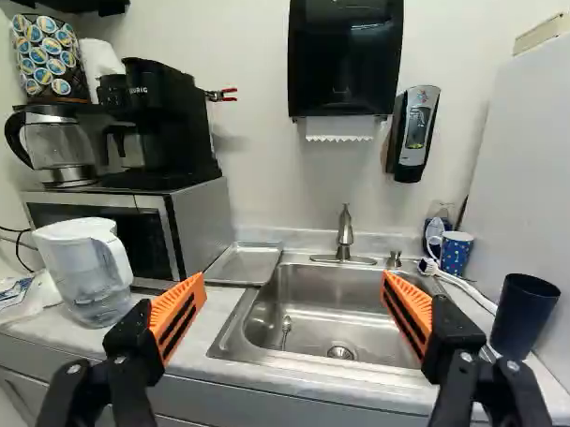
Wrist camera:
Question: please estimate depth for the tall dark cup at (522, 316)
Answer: 15.9 inches

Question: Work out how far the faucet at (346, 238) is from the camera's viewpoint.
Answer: 24.5 inches

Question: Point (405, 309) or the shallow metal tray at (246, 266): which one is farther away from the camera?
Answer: the shallow metal tray at (246, 266)

